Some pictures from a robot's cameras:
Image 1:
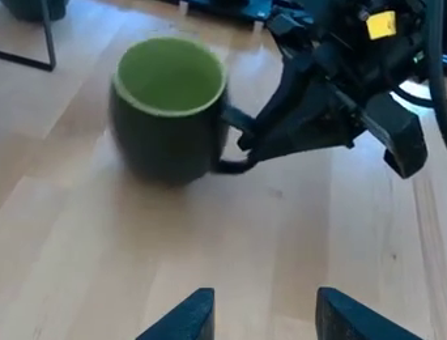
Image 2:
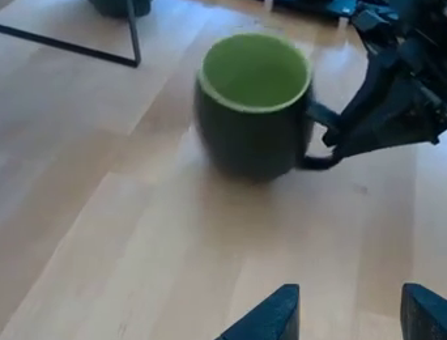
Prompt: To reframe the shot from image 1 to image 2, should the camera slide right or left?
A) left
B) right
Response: A

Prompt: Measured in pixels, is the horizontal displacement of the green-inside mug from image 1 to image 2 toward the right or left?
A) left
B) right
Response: B

